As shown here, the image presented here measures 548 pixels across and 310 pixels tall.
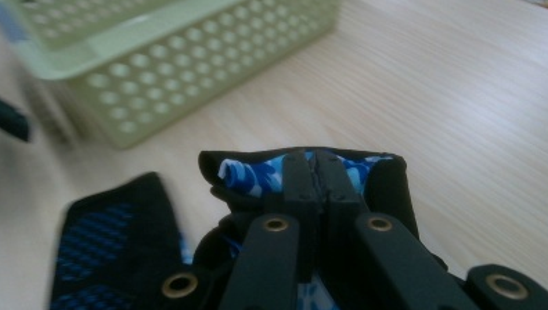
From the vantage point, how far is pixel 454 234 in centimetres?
19.1

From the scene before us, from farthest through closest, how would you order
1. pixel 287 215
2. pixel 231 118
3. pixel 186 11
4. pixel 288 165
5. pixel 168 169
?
1. pixel 186 11
2. pixel 231 118
3. pixel 168 169
4. pixel 288 165
5. pixel 287 215

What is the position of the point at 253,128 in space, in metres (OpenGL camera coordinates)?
(-0.017, 0.023, -0.258)

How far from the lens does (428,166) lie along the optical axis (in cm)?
22.4

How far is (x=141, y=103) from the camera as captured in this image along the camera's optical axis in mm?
232

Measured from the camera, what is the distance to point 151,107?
23.9 cm

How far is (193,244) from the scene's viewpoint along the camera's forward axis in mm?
200

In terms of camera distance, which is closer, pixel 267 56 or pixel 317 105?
pixel 317 105

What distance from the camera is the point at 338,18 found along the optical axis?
35.4 centimetres

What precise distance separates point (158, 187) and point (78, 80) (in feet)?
0.28

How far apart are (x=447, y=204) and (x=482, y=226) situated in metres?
0.02

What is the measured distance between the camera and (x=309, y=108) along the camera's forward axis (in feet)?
0.88

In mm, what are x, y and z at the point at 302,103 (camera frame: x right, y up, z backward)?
(26, 47, -273)

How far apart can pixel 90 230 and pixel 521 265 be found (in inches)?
10.66

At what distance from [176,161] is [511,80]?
1.022ft

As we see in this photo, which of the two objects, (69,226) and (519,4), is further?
(519,4)

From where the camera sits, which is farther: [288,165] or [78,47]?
[78,47]

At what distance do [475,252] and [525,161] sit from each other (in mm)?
93

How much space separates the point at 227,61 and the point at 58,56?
21.3 cm

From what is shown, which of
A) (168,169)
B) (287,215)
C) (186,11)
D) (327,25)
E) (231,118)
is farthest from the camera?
(186,11)

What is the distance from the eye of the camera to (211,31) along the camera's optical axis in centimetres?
23.2

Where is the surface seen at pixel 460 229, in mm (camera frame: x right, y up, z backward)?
(122, -49, -194)

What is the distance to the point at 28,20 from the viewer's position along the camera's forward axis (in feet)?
1.02
